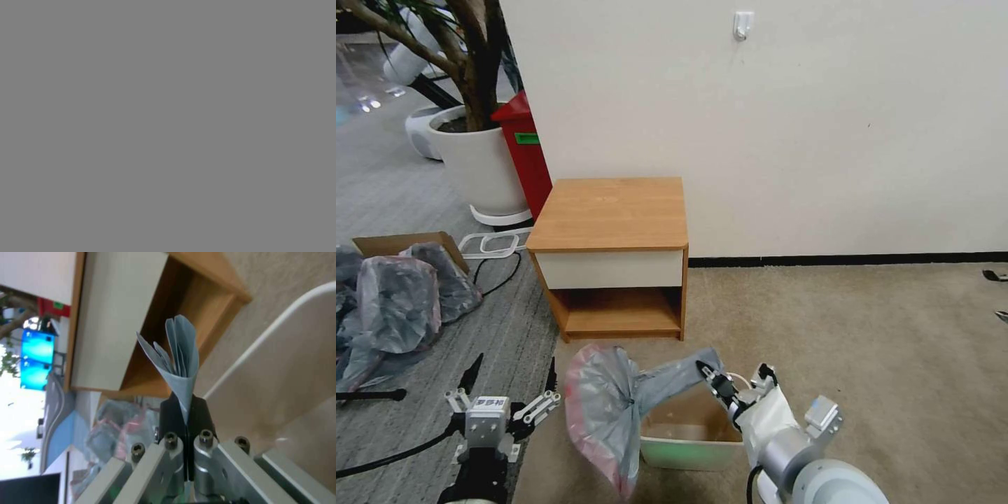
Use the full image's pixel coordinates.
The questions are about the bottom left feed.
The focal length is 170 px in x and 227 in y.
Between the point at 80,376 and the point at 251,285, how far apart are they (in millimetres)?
542

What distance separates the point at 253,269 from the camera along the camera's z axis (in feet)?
1.666

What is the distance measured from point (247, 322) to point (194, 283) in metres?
0.222

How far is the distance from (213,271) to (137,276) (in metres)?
0.183

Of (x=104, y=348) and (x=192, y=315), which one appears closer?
(x=104, y=348)

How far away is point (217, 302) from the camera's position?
520 millimetres

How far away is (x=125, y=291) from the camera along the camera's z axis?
0.386 m

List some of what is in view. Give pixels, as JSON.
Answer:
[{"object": "grey film", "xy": [180, 354]}]

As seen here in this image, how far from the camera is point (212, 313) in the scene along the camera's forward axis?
537mm

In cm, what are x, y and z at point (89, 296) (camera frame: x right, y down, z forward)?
(-16.8, -12.9, 36.5)

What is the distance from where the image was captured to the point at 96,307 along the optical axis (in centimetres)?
38.6

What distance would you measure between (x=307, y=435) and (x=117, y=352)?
1.575 feet

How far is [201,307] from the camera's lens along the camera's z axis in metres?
0.580

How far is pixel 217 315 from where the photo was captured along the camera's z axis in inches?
20.51

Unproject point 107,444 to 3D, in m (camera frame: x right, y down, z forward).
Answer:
(-0.340, 0.282, 0.966)

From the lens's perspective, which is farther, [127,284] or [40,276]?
[40,276]

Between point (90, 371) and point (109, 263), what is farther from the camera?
point (90, 371)

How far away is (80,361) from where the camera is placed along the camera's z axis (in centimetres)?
46.0
